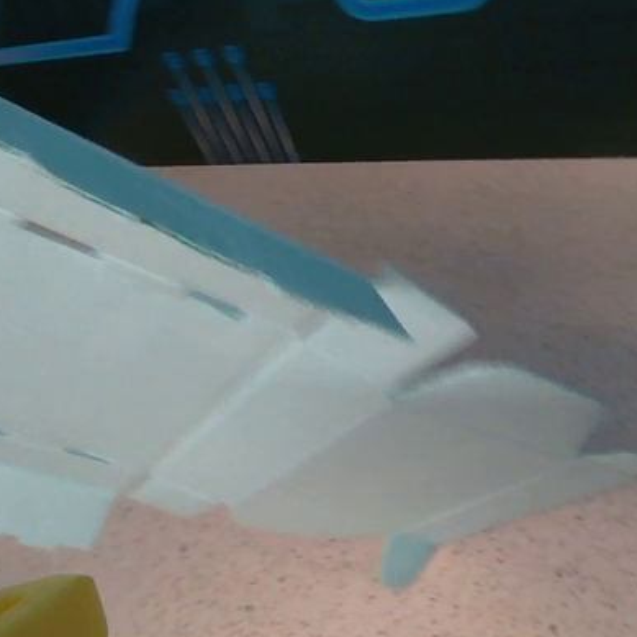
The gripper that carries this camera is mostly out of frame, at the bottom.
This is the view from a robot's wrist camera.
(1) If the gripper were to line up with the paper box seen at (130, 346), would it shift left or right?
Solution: left
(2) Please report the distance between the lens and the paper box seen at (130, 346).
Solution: 214 millimeters
